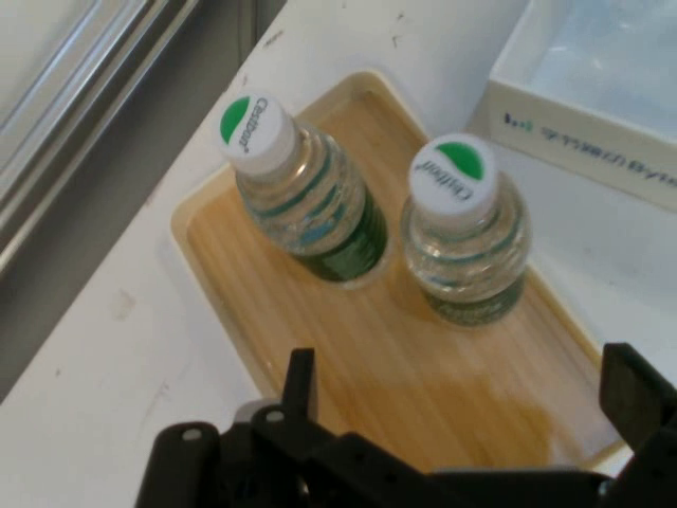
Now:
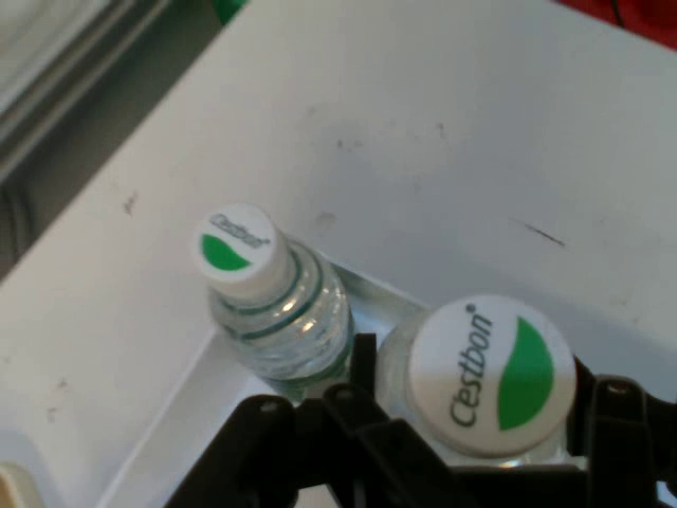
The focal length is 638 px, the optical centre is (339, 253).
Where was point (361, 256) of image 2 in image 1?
out of view
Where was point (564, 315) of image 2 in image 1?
out of view
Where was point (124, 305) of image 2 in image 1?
out of view
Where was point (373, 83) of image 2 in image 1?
out of view
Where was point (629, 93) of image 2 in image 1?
out of view
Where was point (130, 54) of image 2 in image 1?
out of view
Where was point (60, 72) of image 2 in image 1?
out of view
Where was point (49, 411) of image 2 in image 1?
[393, 41]
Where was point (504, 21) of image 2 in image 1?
out of view
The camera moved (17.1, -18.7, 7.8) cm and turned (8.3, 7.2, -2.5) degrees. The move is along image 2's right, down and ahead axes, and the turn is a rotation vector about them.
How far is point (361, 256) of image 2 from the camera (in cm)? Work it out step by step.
Same point in image 1: out of view, so can't triangulate
Estimated depth ≈ 42.3 cm
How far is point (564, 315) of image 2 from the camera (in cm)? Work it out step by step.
Same point in image 1: out of view, so can't triangulate
Estimated depth ≈ 38.7 cm
